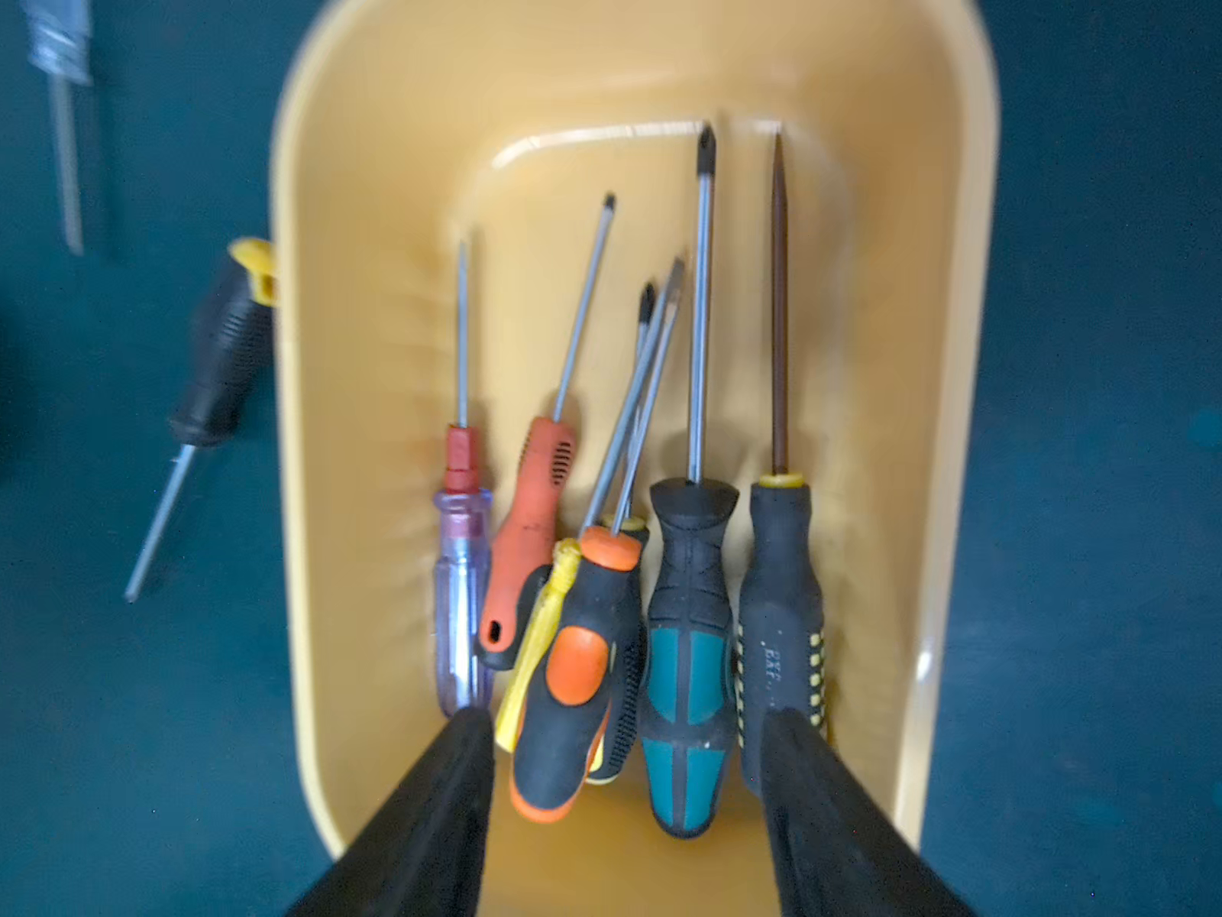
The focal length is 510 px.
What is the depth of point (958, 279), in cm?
10.8
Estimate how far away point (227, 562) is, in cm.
24.6
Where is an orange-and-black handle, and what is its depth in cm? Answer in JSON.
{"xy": [567, 704], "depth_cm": 15.7}
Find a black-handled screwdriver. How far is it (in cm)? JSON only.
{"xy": [780, 606], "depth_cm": 15.8}
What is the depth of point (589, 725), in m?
0.158
